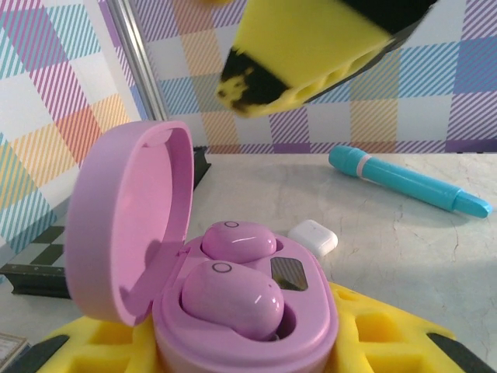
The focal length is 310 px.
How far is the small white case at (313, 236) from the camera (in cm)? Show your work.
True span ≈ 5.3 cm
Edges: (297, 225), (333, 250)
Apparent span = √((333 - 297)² + (250 - 225)²) = 44 px
Depth = focal length · true span / apparent span = 310 · 5.3 / 44 = 37.3 cm
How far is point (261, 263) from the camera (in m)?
0.079
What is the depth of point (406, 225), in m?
0.386
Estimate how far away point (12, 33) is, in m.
0.487
